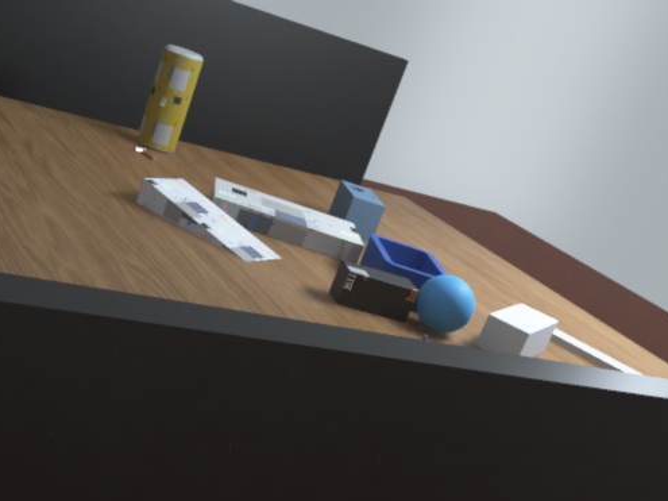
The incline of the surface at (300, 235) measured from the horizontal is 90°.
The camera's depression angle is 13°.
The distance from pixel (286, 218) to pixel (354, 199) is 154 mm.
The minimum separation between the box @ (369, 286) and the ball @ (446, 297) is 5 mm.
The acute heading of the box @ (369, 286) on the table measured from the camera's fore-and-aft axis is 70°.
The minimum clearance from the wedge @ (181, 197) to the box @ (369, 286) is 77 mm.
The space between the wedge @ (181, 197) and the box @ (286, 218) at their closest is 7 mm.
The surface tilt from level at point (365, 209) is 89°.
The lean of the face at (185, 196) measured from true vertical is 80°.
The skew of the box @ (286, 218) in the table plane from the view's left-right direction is 6°.
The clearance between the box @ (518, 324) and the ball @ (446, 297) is 14 mm.
